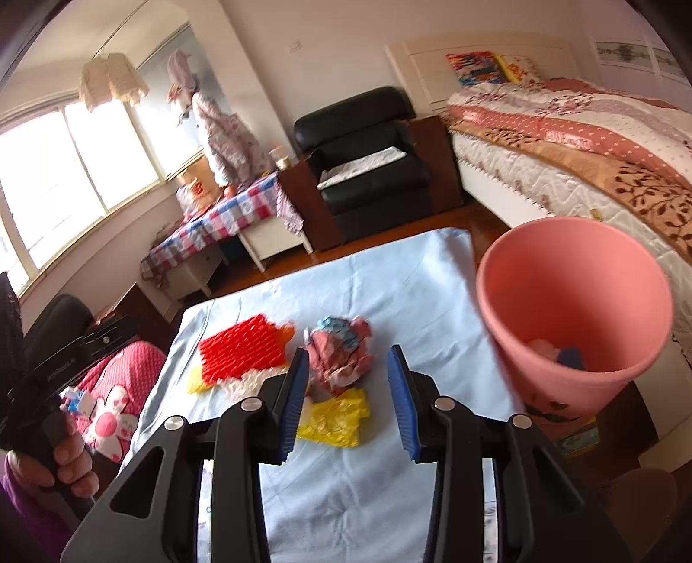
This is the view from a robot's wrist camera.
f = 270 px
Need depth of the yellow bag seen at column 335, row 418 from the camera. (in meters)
0.204
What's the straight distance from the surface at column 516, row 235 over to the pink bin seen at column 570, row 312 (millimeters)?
165
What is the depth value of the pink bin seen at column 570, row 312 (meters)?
0.290
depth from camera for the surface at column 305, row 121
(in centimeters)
161.4
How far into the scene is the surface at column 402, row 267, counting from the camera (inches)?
13.9
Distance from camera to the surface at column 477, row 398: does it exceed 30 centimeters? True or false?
False
